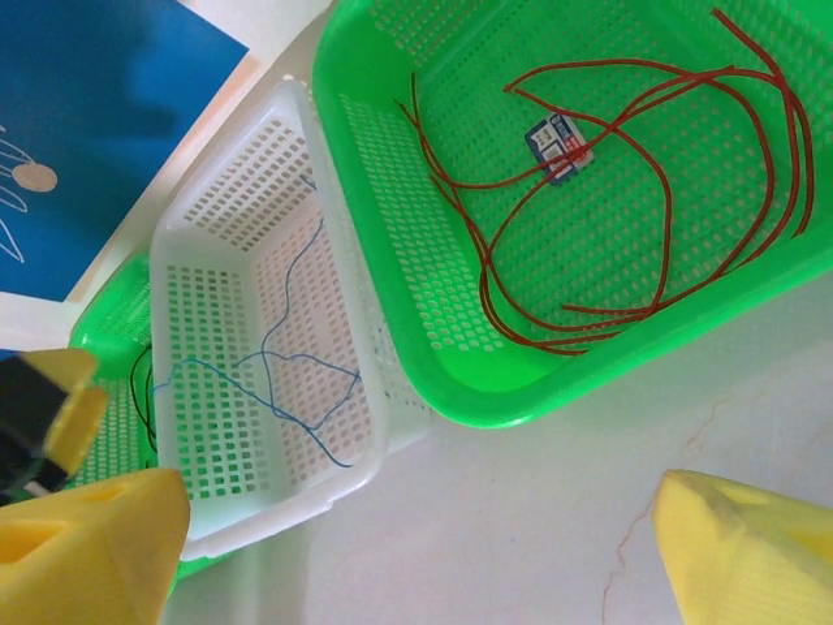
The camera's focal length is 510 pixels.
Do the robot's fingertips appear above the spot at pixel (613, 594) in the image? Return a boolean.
True.
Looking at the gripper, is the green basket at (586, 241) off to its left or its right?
Pretty sure it's right.
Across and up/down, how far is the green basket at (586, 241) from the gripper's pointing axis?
You'd move 11.3 cm to the right and 4.0 cm down.
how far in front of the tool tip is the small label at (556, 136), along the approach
About 32.3 cm, forward only.
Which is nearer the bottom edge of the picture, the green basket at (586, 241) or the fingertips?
The fingertips are nearer the bottom of the picture than the green basket at (586, 241).
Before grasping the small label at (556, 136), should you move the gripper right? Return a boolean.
true
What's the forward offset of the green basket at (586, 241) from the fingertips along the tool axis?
Roughly 26.3 cm.
